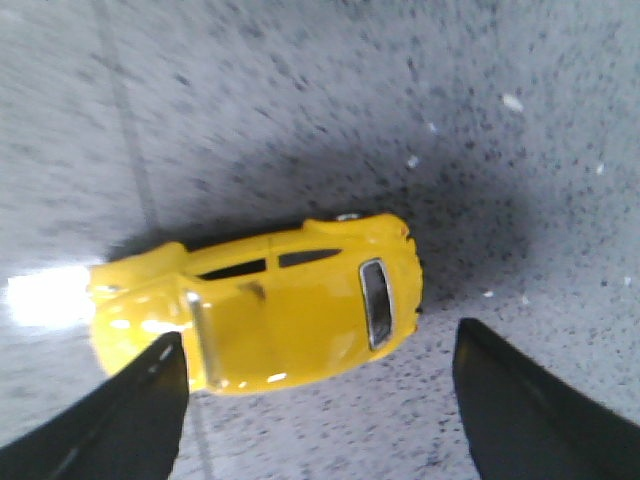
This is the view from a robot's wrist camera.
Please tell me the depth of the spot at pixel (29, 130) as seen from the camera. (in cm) 15.1 cm.
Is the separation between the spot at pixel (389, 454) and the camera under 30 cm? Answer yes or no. Yes.
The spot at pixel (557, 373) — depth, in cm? 18.8 cm.
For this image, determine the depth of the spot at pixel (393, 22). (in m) 0.157 m.
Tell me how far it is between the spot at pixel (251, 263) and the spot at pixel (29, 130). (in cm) 8.0 cm.
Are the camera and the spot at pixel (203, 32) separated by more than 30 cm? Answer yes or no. No.
